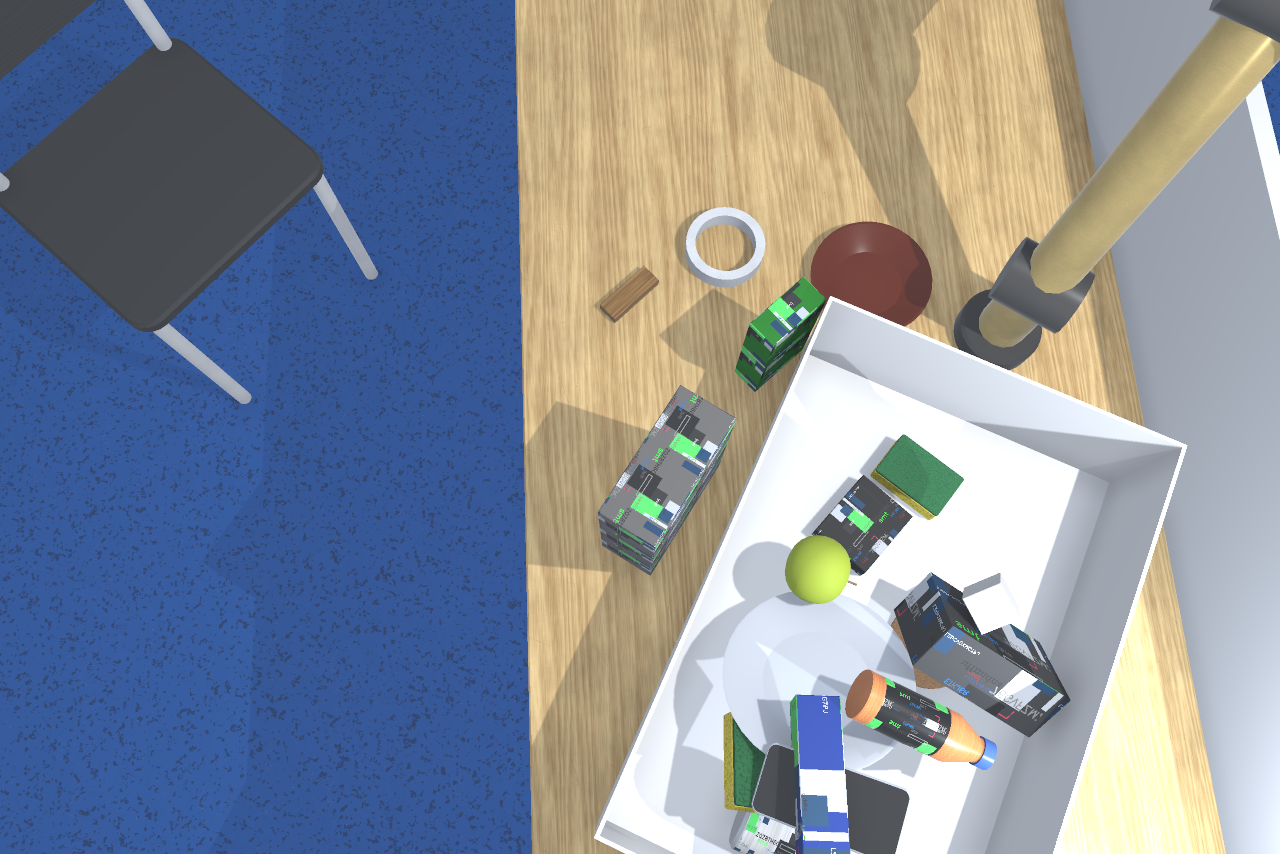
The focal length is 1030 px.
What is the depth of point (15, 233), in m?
2.28
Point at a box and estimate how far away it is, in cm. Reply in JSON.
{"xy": [664, 479], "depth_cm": 101.1}
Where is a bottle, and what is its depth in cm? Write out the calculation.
Location: (916, 721)
Edges: (850, 689), (994, 759)
Apparent span = sqrt((994 - 850)^2 + (759 - 689)^2) = 160 px
True span ≈ 15.7 cm
Distance = focal length * true span / apparent span = 1030 * 15.7 / 160 = 101.1 cm
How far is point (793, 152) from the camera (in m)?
1.34
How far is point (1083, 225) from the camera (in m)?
1.01
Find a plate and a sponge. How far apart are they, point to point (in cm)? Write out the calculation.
Plate: at (874, 271), depth ≈ 129.6 cm
Sponge: at (917, 477), depth ≈ 119.1 cm
Difference in the image plane ≈ 25.6 cm
Depth difference = 129.6 - 119.1 = 10.5 cm
Straight-line distance = sqrt(difference in the image plane^2 + depth difference^2) = sqrt(25.6^2 + 10.5^2) = 27.7 cm
